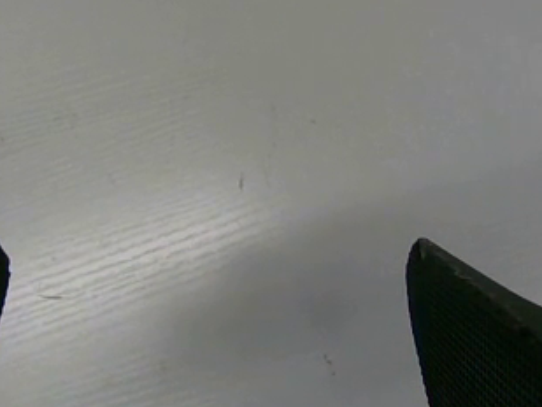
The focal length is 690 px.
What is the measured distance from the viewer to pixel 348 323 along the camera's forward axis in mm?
362

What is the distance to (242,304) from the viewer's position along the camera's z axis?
359mm

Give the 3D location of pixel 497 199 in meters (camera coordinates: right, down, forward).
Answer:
(0.119, -0.003, 0.372)

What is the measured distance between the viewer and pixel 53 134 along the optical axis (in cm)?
36.0

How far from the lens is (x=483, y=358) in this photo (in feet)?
0.346

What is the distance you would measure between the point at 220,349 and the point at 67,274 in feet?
0.289

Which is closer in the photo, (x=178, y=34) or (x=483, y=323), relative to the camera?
(x=483, y=323)

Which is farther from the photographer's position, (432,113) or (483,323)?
(432,113)

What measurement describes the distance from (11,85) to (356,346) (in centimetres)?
22.9

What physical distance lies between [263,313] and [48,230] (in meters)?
0.120

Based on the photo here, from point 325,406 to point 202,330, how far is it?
0.073m

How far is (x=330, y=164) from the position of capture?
36.8cm

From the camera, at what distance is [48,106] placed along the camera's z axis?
1.186ft

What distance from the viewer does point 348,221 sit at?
0.366 m

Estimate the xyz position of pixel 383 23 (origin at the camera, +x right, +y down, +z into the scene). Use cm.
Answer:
(6.1, -9.9, 37.7)

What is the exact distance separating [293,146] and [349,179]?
3.4 centimetres

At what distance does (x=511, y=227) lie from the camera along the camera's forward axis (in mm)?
372

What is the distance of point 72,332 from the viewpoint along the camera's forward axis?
0.352m

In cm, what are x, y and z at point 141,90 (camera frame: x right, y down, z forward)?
(-7.0, -6.1, 36.5)

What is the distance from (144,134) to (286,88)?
3.15 inches
